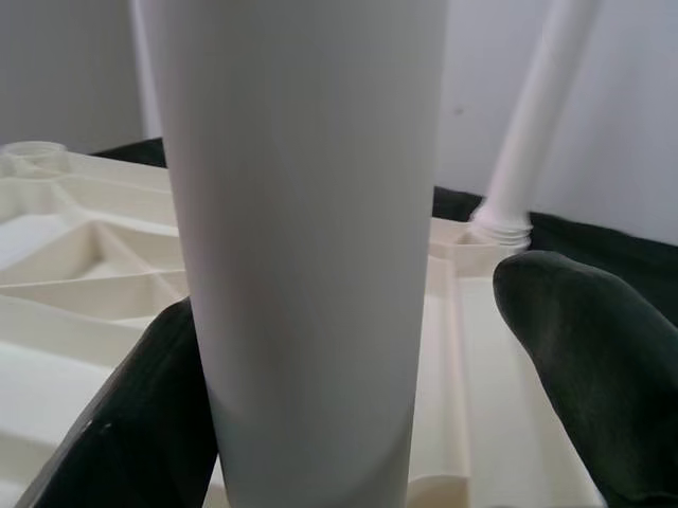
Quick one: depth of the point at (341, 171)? 2.2 inches, roughly.
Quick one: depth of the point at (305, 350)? 2.4 inches, roughly.
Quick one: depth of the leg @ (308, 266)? 2.3 inches, roughly.
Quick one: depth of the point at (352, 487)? 2.7 inches, roughly.
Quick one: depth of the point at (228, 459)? 2.8 inches, roughly.
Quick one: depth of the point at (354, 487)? 2.7 inches, roughly.
